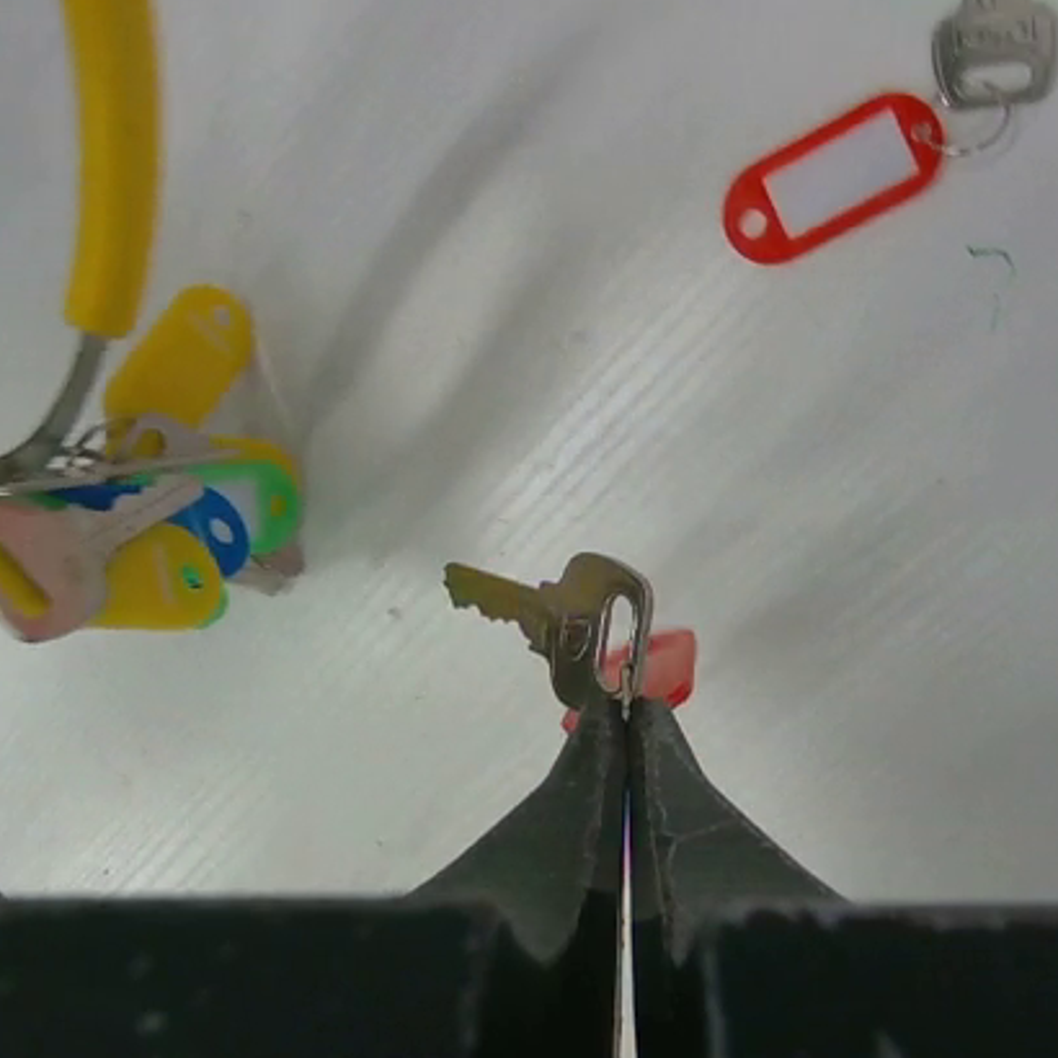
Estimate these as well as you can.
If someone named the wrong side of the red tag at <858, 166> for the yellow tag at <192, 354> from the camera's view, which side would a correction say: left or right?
Left
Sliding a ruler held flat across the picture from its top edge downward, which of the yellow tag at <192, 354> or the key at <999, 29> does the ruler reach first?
The key
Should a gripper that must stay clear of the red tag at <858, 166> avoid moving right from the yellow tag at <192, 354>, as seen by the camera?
Yes
